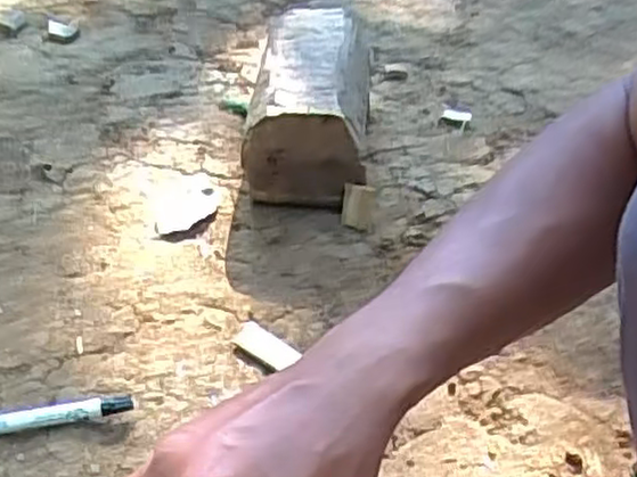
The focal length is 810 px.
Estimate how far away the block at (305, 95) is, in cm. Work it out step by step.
Opposite edges: (311, 6), (301, 206)
Actual size ~ 23.6 cm
Size in pixels = sqrt((311 - 301)**2 + (206 - 6)**2) = 200 px
Distance from the camera = focal length * actual size / size in pixels = 810 * 23.6 / 200 = 95.6 cm
